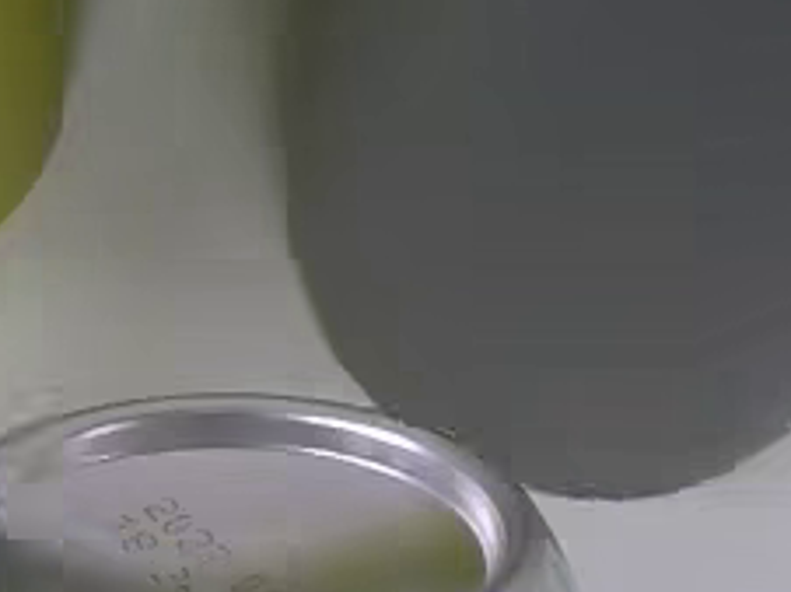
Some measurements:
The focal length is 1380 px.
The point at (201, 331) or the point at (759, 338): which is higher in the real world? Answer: the point at (759, 338)
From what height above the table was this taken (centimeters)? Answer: 32.4cm
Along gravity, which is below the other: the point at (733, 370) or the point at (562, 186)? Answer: the point at (733, 370)
